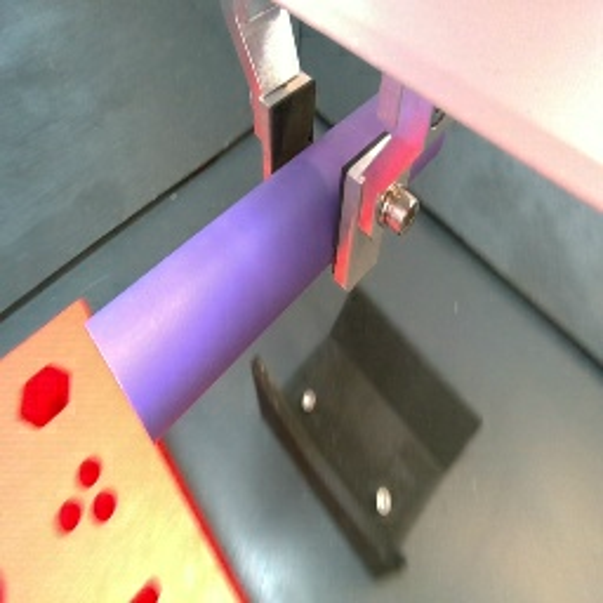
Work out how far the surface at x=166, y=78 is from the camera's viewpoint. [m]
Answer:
Around 0.373 m
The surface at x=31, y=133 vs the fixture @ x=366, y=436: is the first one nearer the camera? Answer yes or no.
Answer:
No
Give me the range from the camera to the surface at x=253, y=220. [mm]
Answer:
Around 132 mm
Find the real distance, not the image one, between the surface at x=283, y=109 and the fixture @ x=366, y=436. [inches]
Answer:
Around 7.7 in
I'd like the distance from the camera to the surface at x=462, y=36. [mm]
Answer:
Around 61 mm
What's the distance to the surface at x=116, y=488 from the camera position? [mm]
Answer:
Around 224 mm
